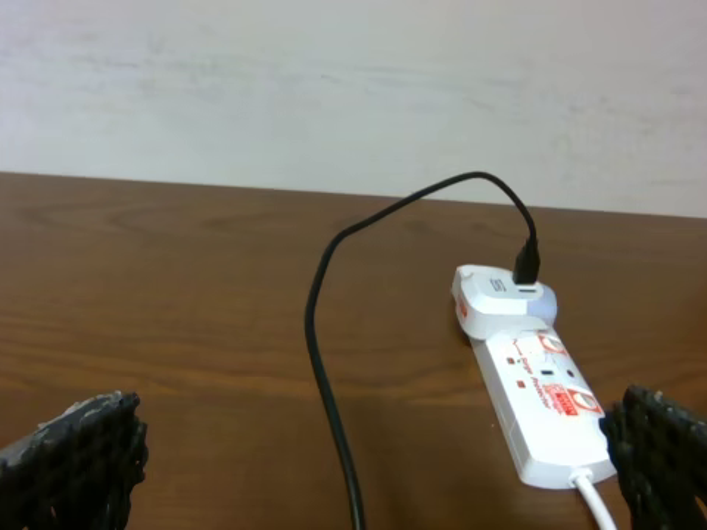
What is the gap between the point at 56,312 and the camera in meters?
0.393

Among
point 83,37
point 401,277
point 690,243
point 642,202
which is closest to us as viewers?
point 401,277

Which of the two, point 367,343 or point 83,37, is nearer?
point 367,343

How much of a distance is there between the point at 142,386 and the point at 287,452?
11.6 centimetres

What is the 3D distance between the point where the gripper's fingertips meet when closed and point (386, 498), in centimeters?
19.6

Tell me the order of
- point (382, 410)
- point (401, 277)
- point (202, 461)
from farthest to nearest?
point (401, 277), point (382, 410), point (202, 461)

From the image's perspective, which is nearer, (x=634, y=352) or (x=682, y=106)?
(x=634, y=352)

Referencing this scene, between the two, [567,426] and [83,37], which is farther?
[83,37]

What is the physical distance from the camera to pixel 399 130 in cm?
58.4

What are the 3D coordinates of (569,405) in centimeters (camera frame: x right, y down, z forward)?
(13.9, 9.1, 30.3)

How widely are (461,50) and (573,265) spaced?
27.2cm

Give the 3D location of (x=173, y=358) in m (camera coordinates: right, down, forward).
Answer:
(-0.132, 0.068, 0.352)

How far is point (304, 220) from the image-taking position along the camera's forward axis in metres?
0.565

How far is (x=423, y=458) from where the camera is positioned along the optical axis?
0.947 feet

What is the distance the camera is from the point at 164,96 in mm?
557

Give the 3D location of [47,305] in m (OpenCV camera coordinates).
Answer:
(-0.254, 0.034, 0.401)

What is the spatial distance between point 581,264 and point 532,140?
0.178 metres

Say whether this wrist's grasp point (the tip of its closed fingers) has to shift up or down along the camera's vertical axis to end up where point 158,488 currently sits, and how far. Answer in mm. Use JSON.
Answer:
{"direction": "down", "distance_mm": 88}

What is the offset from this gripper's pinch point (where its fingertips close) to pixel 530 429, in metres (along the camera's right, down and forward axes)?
(0.106, 0.065, 0.192)

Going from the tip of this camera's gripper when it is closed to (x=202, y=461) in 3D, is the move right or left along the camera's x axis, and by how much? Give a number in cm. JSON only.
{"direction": "left", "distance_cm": 9.0}

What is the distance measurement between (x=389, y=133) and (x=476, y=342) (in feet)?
1.030

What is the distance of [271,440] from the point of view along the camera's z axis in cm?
29.3

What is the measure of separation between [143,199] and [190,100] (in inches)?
5.41

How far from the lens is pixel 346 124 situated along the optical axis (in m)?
0.580

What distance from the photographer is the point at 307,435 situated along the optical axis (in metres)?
0.298

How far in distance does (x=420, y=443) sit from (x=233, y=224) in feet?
1.137

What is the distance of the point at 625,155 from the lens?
1.984ft
